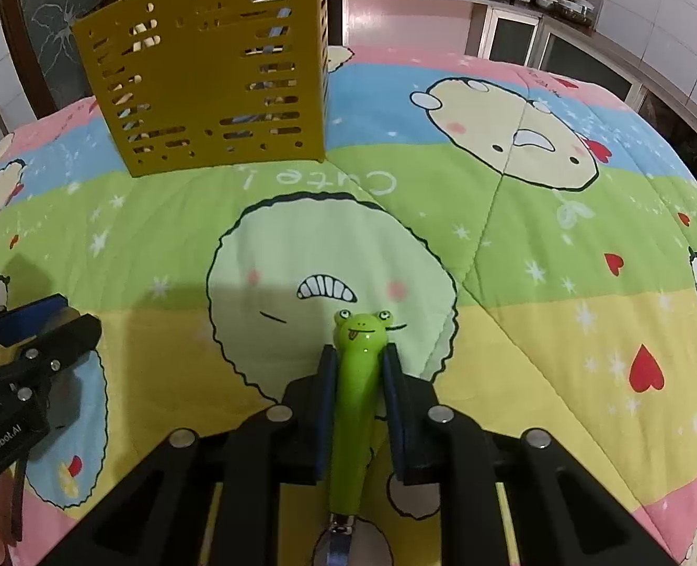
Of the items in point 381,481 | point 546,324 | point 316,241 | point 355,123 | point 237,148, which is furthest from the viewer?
point 355,123

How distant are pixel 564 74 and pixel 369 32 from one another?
2.811ft

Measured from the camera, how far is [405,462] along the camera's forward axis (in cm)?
6.7

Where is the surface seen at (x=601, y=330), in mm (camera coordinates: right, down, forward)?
(122, 25, 119)

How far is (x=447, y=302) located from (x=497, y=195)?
7.8 centimetres

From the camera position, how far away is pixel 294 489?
0.098 meters

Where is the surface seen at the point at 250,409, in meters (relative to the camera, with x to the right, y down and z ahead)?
(-0.038, 0.049, 0.114)

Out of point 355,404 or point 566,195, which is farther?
point 566,195

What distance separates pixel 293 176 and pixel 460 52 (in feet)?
4.290

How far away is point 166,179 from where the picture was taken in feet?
0.607

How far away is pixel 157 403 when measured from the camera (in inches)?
4.45

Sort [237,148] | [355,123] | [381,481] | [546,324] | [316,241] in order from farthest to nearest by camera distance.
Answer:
[355,123] → [237,148] → [316,241] → [546,324] → [381,481]

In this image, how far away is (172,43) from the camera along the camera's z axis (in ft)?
0.384

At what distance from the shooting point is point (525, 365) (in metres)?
0.117

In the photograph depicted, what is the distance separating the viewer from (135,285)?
0.463 ft

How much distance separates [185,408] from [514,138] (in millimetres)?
255

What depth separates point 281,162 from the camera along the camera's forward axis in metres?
0.189

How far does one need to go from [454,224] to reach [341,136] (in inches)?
3.93

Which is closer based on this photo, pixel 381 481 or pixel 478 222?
pixel 381 481

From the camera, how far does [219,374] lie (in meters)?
0.121

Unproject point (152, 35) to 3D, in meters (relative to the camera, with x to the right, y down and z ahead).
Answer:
(-0.108, -0.131, 0.110)

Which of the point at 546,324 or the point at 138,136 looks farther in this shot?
the point at 138,136

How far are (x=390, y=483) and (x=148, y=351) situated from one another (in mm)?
115
